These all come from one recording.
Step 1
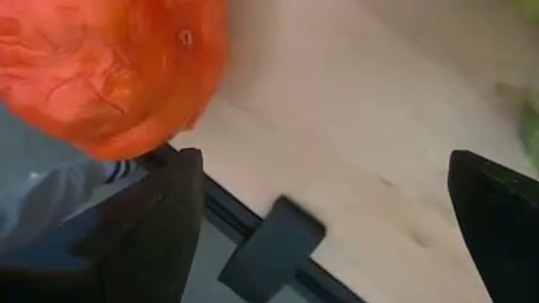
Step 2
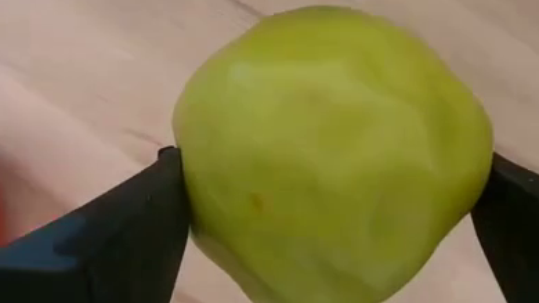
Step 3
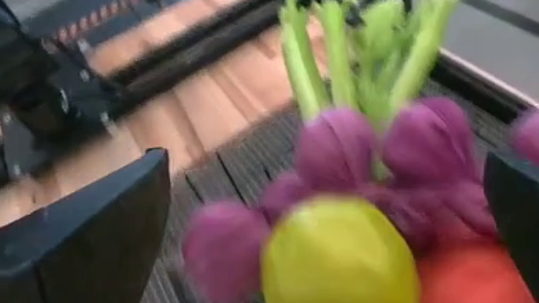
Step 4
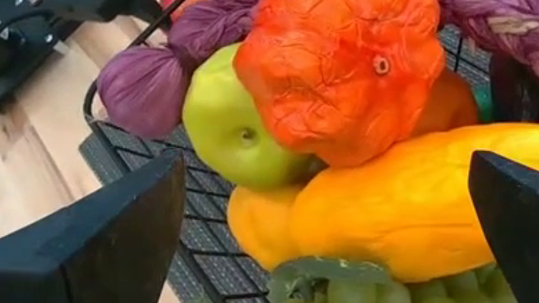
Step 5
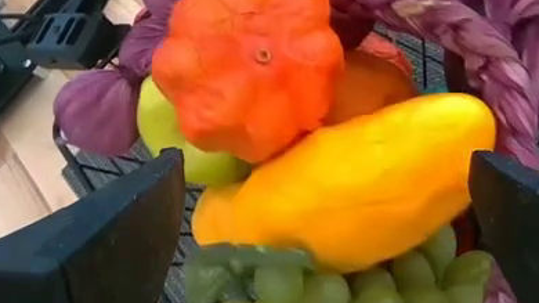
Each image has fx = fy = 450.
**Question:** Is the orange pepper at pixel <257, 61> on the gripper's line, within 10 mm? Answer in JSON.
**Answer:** {"result": false}

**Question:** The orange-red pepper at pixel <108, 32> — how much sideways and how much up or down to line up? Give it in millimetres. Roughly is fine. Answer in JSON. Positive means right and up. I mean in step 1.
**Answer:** {"right_mm": -60, "up_mm": 28}

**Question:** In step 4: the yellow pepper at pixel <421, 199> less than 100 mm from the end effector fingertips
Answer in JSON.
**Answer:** {"result": true}

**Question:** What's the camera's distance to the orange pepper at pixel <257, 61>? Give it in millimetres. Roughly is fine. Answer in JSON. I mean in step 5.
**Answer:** {"result_mm": 154}

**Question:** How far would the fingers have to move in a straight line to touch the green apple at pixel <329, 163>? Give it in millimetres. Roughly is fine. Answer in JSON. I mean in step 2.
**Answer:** {"result_mm": 30}

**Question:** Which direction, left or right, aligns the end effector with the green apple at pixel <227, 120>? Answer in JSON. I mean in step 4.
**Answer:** {"result": "left"}

